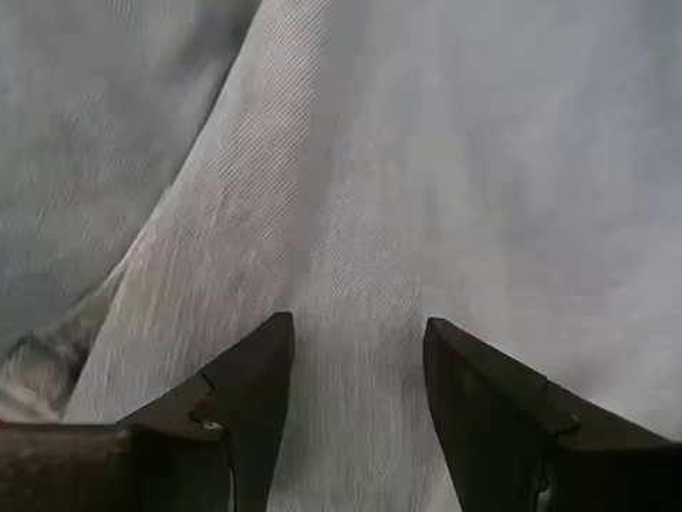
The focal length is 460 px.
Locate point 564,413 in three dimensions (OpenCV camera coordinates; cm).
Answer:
(3.1, 2.2, 6.4)

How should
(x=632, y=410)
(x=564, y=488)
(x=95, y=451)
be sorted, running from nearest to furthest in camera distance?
1. (x=95, y=451)
2. (x=564, y=488)
3. (x=632, y=410)

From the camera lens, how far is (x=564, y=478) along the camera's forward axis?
0.186 feet

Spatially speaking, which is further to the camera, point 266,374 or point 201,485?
point 266,374

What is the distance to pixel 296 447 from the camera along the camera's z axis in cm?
11.5

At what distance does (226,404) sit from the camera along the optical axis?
0.064 meters

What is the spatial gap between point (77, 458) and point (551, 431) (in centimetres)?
5.4

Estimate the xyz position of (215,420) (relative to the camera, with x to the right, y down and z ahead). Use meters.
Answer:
(-0.017, 0.022, 0.060)

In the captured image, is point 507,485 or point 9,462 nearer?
point 9,462

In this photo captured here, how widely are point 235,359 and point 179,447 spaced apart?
0.043m

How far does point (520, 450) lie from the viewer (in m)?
0.066

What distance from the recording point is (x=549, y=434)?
0.196ft

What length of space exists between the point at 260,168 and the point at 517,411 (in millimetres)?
77

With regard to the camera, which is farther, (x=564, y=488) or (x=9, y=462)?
(x=564, y=488)

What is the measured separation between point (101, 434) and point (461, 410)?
0.222ft

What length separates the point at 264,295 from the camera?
113mm

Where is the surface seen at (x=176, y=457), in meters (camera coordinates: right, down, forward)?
(-0.013, 0.016, 0.037)

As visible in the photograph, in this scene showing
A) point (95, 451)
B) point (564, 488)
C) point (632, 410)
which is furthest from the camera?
point (632, 410)

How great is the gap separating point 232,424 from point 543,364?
0.110 m

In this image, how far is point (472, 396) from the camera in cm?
8.1

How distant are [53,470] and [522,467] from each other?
0.059 meters

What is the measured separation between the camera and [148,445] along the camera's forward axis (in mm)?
34

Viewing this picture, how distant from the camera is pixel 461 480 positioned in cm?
8.8
